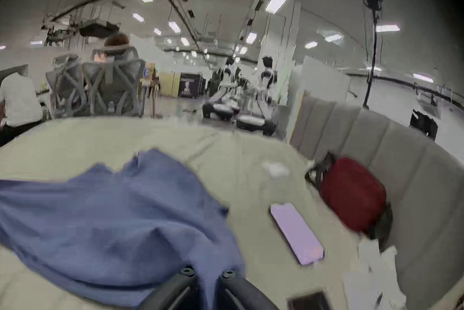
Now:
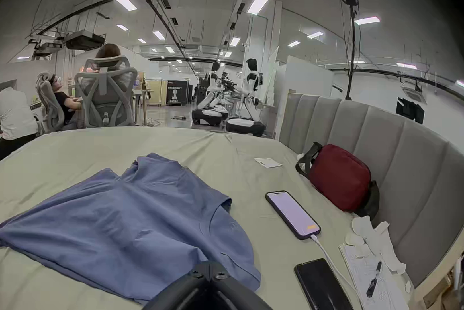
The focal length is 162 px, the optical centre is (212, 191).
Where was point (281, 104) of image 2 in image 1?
[294, 103]
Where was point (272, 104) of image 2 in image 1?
[285, 103]
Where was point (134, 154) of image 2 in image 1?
[136, 148]
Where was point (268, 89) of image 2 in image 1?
[282, 88]
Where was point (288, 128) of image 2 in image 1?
[300, 131]
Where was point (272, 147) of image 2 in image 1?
[281, 151]
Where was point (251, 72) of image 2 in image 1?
[265, 69]
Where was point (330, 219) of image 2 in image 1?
[336, 240]
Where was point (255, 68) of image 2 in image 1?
[270, 66]
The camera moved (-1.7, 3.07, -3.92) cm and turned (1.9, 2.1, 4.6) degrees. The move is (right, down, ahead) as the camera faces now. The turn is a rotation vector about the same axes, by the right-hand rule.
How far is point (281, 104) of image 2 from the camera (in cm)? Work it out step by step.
In image 1: (294, 103)
Lens distortion: too large to triangulate
Depth by eye ~ 258.5 cm
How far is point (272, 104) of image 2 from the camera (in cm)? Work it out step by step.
In image 1: (285, 103)
Lens distortion: too large to triangulate
Depth by eye ~ 296.8 cm
